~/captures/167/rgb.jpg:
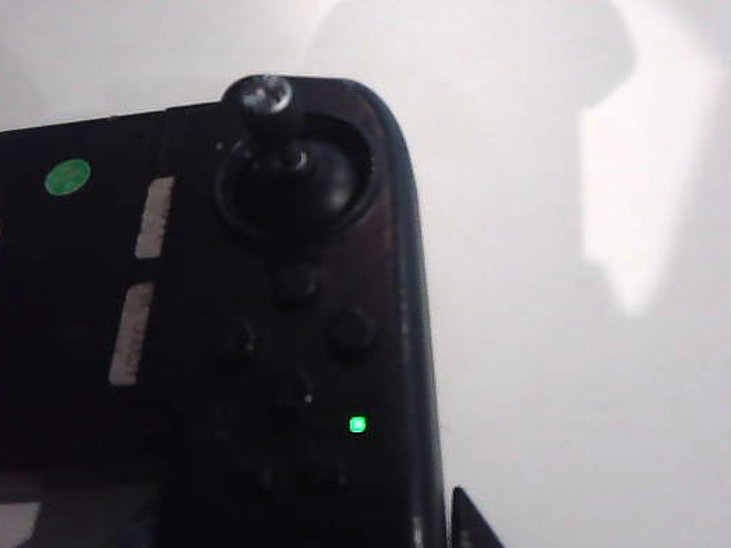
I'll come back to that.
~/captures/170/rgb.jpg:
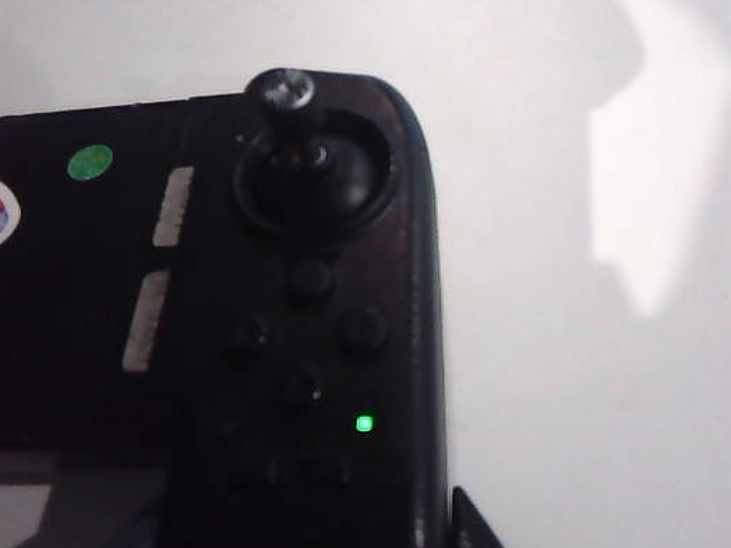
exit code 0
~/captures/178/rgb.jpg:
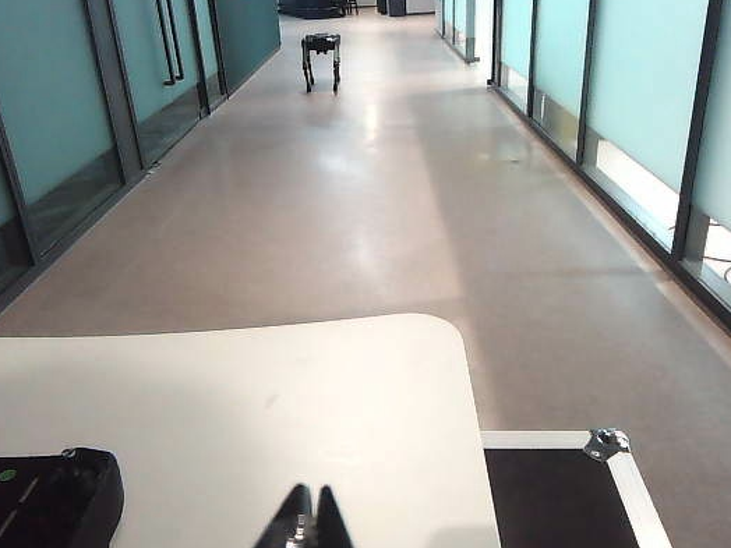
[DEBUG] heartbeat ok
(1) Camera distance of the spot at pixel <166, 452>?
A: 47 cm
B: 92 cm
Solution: A
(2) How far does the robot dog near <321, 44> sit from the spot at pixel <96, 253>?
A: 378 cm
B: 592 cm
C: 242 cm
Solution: A
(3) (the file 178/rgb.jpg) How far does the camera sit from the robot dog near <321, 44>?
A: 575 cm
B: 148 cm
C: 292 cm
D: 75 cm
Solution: A
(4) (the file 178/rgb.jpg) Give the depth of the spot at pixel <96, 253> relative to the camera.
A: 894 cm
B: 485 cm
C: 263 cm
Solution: C
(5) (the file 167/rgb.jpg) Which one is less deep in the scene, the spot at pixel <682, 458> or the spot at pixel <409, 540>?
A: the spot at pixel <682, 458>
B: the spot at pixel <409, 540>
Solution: B
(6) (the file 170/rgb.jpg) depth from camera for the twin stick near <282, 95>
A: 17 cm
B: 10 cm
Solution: B
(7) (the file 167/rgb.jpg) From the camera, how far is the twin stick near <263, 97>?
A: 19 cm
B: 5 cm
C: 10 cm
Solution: C
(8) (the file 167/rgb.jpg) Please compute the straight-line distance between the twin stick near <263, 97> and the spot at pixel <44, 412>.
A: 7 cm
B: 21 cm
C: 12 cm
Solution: A
